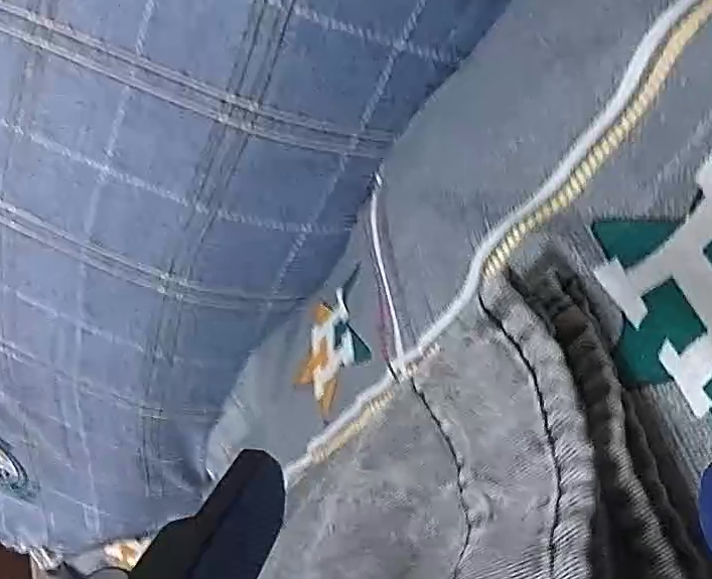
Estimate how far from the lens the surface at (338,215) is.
45.7 cm
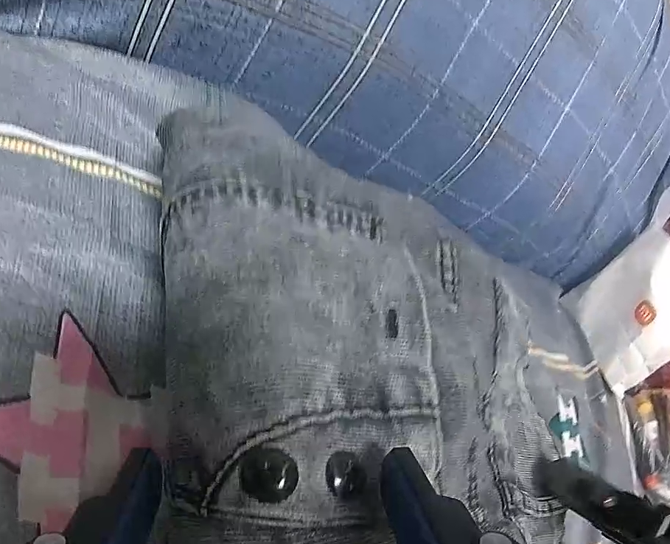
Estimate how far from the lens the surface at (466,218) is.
47.5 cm
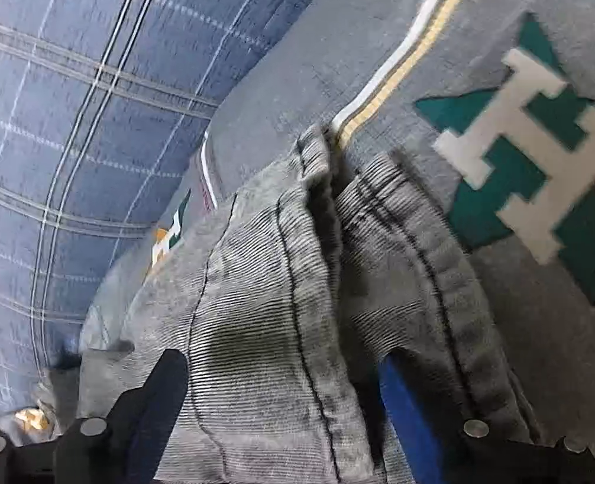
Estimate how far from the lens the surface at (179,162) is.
33.6 cm
